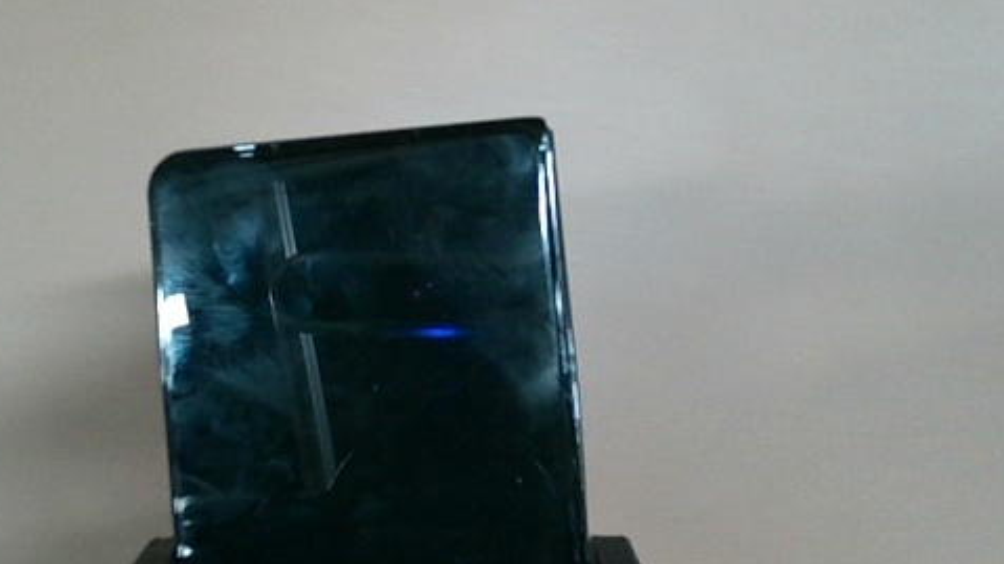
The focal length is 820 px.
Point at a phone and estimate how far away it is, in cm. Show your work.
Pixel: (369, 378)
Edges: (171, 461), (579, 431)
Apparent span = sqrt((579 - 171)**2 + (461 - 431)**2) = 409 px
Actual span ~ 7.0 cm
Distance from the camera = focal length * actual span / apparent span = 820 * 7.0 / 409 = 14.0 cm
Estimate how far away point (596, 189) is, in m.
0.283
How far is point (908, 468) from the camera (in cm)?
30.3
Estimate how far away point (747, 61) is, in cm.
29.4
